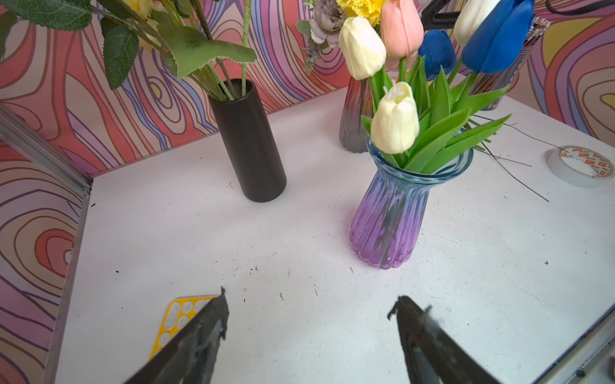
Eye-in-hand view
Prompt: Suppose two grippers wait at opposite side edges of the image. Which one, right or left, has the longer reach to the pink tulip at pixel (400,20)?
Response: left

Prompt: Placing a thin print of this photo face down on a lightbox and looking down through the paper, which side would the pink tulip at pixel (400,20) appear on: left or right?
Response: left

Prompt: Stretching a string straight from the camera to each, which of the purple vase at pixel (387,219) or the pink tulip at pixel (400,20) needs less string?
Response: the pink tulip

